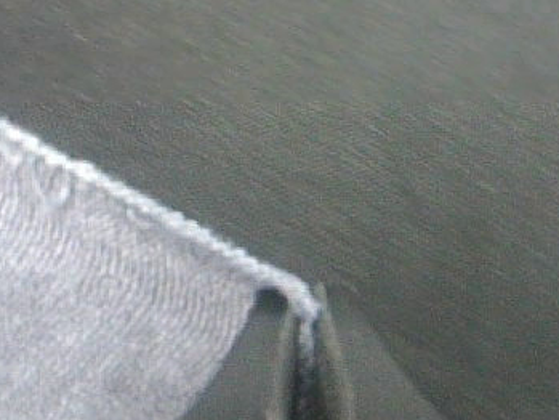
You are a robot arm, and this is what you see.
straight-line distance the surface at (364, 404) to the surface at (396, 404):
0.4 cm.
straight-line distance the surface at (345, 395) to the surface at (223, 415):
1.3 cm.
the surface at (345, 395) depth:
8.9 cm.
depth reading for the surface at (364, 404):
8.6 cm.
the surface at (223, 415) distance to camera:
8.5 cm.
the surface at (396, 404) depth (from camera):
8.7 cm.
